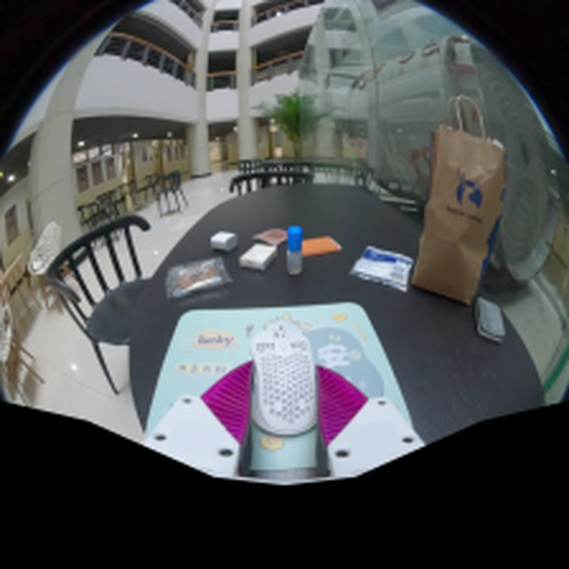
Estimate the distance between the camera and the point at (428, 407). Give it in inches. Somewhere near 6.7 inches.
Could you estimate how far the point at (219, 346) is from the camera? Give it in inches. About 10.1 inches from the camera.
What's the depth to the point at (412, 270)? Give it in inches. I'd estimate 15.5 inches.
Give me the depth of the point at (255, 97). Give it in inches. Approximately 200.3 inches.
Tell me: the point at (422, 295) or the point at (201, 351), which is nearer the camera? I'd say the point at (201, 351).
Less than 30 inches between the lens and the point at (194, 278)? Answer yes or no. yes
Please estimate how far the point at (428, 407) lies from the point at (219, 346). Give it in inches. Approximately 10.0 inches.
